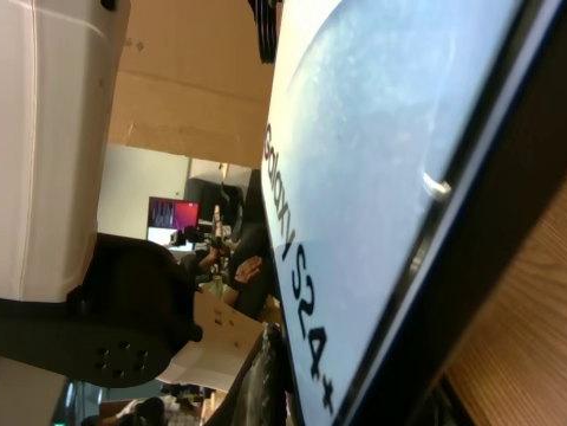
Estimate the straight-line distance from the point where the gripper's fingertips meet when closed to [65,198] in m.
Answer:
0.181

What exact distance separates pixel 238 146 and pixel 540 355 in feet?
2.136

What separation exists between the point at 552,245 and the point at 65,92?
40.5 centimetres

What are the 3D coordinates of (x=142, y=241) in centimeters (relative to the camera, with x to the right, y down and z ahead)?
(-11.2, 2.3, 31.2)

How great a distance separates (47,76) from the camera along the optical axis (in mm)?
184

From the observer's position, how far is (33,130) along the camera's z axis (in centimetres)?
19.4

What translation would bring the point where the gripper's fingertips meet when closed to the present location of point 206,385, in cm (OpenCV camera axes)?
(-7.0, 10.9, 22.9)

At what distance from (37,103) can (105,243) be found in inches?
5.02

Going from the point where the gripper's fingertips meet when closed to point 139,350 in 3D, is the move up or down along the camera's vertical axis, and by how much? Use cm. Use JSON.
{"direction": "down", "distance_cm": 6.1}

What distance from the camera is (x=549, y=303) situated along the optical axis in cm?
34.4

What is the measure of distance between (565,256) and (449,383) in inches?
8.48

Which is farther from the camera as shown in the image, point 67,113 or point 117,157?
point 117,157

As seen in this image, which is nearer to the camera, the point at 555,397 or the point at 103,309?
the point at 103,309

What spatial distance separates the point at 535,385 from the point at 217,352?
0.979 ft

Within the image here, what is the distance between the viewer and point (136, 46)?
0.719 m

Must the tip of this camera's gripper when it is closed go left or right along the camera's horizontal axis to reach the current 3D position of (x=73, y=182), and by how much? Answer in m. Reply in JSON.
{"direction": "left", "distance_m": 0.120}

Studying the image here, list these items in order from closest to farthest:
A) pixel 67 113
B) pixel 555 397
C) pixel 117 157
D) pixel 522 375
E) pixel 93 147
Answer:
pixel 67 113
pixel 93 147
pixel 555 397
pixel 522 375
pixel 117 157

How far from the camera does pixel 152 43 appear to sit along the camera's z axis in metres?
0.719

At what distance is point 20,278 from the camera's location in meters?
0.230

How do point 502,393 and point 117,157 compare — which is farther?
point 117,157

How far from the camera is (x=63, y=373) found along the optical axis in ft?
0.866

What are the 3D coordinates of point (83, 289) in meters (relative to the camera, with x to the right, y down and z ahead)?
(-0.131, 0.050, 0.258)

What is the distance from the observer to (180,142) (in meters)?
0.814

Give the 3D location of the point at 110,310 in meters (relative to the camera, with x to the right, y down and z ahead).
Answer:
(-0.113, 0.064, 0.257)

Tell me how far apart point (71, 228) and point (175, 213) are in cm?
345.8

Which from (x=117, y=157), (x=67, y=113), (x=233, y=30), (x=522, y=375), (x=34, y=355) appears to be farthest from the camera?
(x=117, y=157)

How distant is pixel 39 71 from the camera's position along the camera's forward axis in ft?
0.597
